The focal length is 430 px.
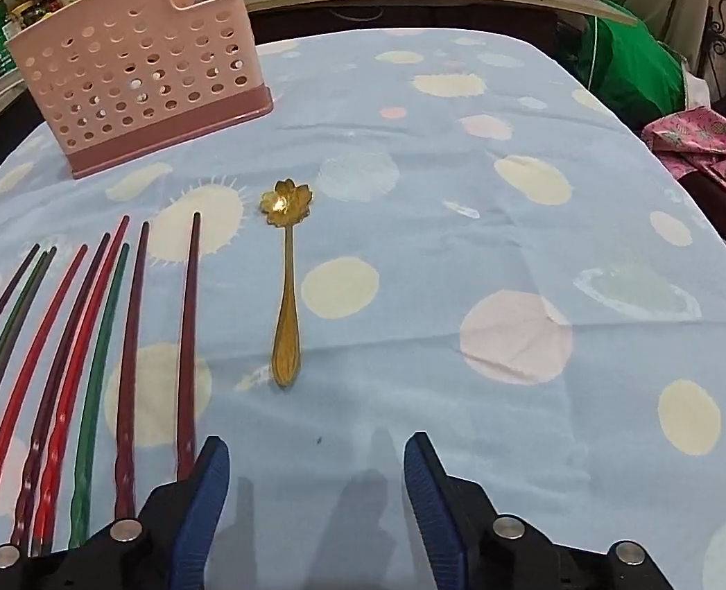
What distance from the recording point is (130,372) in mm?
170

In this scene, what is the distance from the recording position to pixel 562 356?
6.30 inches

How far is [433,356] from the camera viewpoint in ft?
0.542

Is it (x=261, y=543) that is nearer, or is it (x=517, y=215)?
(x=261, y=543)

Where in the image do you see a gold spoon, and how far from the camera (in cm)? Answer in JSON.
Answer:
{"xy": [285, 284], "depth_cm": 19.6}

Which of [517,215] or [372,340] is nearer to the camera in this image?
[372,340]

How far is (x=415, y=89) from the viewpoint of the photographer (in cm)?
32.5

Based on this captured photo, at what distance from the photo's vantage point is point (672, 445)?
130 mm

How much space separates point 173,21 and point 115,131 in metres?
0.103

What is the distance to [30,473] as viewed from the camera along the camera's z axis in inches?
5.39

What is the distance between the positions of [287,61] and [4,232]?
32.6 cm

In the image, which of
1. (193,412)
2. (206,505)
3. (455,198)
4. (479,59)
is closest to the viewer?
(206,505)

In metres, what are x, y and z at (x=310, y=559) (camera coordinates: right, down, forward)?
(-0.015, 0.085, 0.119)

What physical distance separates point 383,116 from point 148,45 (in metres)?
0.181

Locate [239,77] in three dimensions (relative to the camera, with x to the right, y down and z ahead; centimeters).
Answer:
(-9.1, -17.3, 29.7)

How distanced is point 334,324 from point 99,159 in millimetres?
272

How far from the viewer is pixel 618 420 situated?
0.140 metres

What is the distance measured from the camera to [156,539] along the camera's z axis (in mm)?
66
